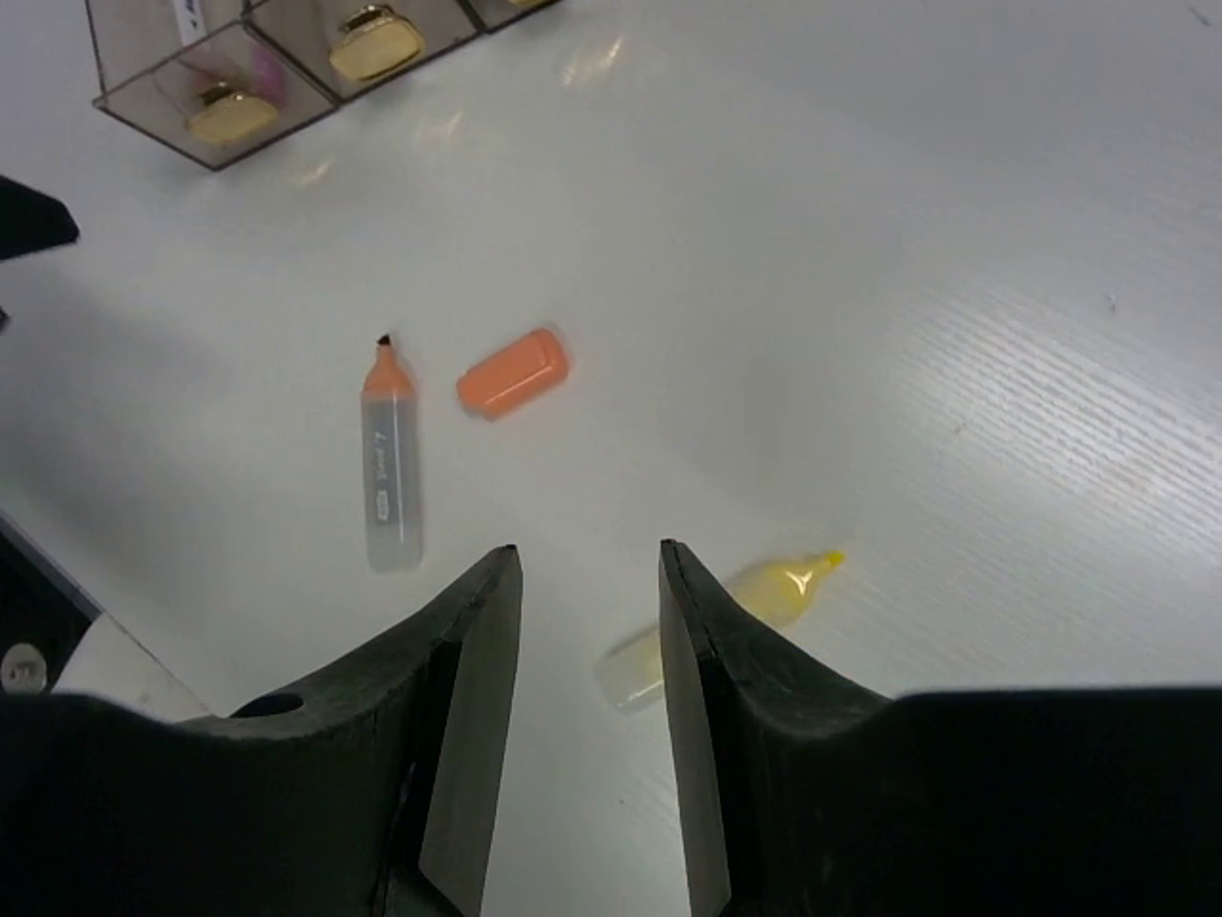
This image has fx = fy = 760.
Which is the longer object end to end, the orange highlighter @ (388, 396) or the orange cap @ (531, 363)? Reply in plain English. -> Looks like the orange highlighter.
